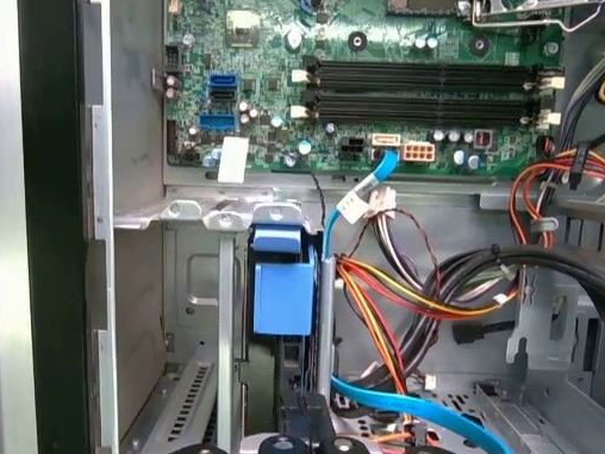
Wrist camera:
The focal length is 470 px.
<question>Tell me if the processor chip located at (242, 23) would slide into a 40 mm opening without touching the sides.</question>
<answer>yes</answer>
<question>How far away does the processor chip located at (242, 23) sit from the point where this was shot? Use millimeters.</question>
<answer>291 mm</answer>
